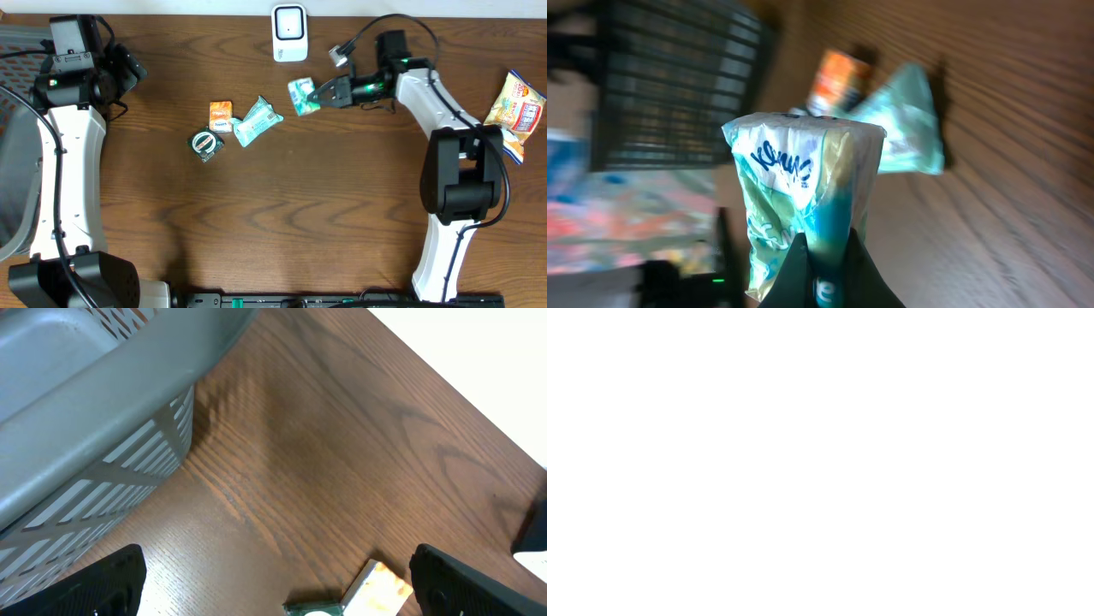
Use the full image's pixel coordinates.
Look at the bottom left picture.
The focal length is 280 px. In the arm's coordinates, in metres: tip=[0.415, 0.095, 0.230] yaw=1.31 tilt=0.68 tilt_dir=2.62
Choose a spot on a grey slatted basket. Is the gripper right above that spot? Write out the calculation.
Grey slatted basket: at (102, 385)
Spot straight below the gripper: (232, 530)
Gap right in the picture ≈ -0.054 m
Gap up in the picture ≈ 0.051 m
Picture right, in the arm's axes = (cos(yaw), sin(yaw)) = (cos(1.31), sin(1.31)) = (0.258, 0.966)
Picture up, in the arm's axes = (-sin(yaw), cos(yaw)) = (-0.966, 0.258)
Move = gap right × picture right + gap up × picture up = -0.054 × (0.258, 0.966) + 0.051 × (-0.966, 0.258) = (-0.063, -0.039) m
Goal = tip + move = (0.415, 0.095) + (-0.063, -0.039) = (0.352, 0.056) m
Length of the move = √((-0.063)² + (-0.039)²) = 0.074 m
Lined up (within 0.02 m)? 0.074 ≥ 0.02, so no
